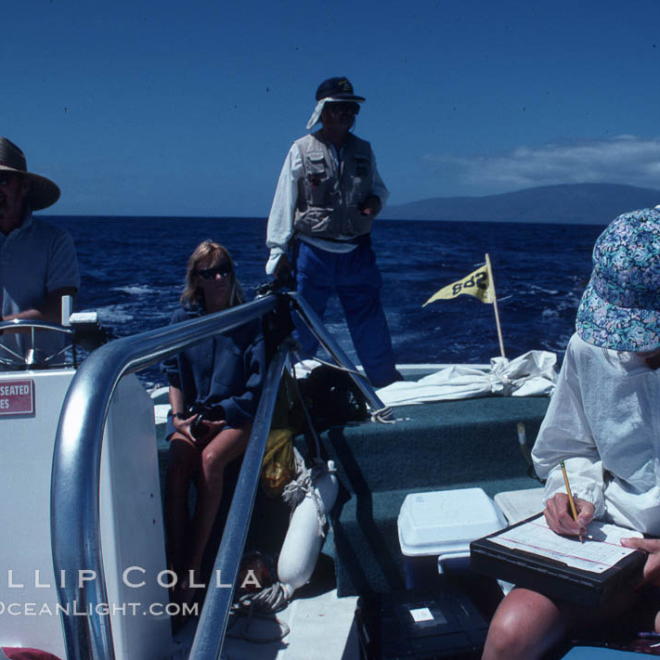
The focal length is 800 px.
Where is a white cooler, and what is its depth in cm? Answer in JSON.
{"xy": [443, 530], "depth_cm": 190.8}
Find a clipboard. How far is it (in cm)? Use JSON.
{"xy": [561, 562], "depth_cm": 152.3}
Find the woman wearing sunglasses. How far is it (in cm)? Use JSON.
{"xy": [206, 409], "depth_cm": 233.1}
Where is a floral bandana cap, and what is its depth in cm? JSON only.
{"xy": [641, 278], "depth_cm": 146.5}
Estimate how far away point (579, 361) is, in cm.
171.5
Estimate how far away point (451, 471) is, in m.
2.49
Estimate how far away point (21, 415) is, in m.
1.68
